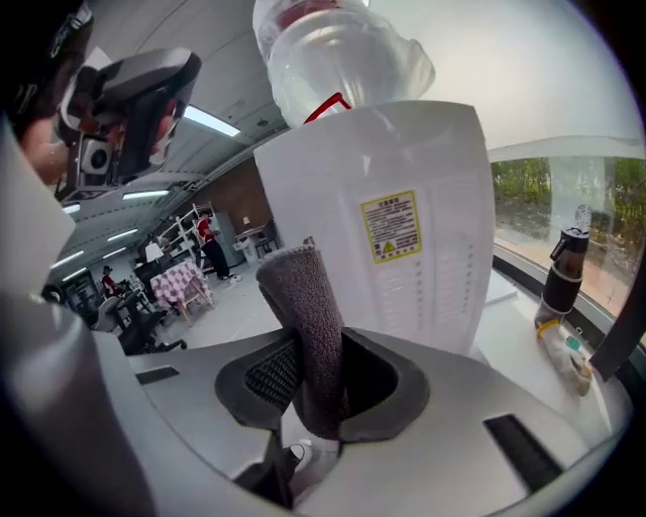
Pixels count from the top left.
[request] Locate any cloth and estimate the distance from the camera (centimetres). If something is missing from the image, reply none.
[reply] (308, 322), 9 centimeters
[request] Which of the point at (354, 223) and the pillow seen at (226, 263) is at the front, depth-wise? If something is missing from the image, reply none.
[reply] none
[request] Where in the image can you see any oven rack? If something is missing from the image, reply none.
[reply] none
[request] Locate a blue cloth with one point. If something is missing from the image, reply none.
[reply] none
